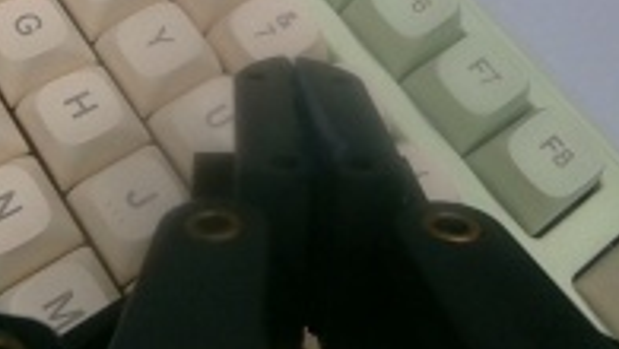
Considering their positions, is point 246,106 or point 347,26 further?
point 347,26

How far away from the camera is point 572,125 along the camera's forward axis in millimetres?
129

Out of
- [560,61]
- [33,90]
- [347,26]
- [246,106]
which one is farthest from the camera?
[560,61]

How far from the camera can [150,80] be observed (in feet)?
0.390

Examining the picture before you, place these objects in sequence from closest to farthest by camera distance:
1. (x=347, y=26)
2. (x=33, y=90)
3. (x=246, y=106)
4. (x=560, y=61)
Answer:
1. (x=246, y=106)
2. (x=33, y=90)
3. (x=347, y=26)
4. (x=560, y=61)

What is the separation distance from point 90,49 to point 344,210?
6.7 cm

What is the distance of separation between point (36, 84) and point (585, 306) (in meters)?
0.101

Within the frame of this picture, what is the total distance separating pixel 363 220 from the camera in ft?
0.261

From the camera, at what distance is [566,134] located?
0.419ft

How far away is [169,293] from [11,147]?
0.061 m

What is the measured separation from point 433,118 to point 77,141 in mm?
64

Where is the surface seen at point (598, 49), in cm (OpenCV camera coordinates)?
(7.8, -3.5, 19.5)

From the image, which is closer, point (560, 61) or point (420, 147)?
point (420, 147)

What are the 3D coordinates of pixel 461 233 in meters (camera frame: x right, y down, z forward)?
(0.016, 0.006, 0.075)

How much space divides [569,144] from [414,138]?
0.088 feet

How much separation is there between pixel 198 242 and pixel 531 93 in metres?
0.083

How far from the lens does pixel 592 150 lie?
0.128m

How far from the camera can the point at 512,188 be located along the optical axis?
127 mm

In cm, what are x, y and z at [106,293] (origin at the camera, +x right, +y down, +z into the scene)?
(-3.1, 1.8, 10.6)

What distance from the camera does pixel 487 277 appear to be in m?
0.068

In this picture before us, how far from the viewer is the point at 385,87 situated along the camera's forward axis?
0.132m

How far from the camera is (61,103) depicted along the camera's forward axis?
113mm

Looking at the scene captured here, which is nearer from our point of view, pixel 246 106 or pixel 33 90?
pixel 246 106
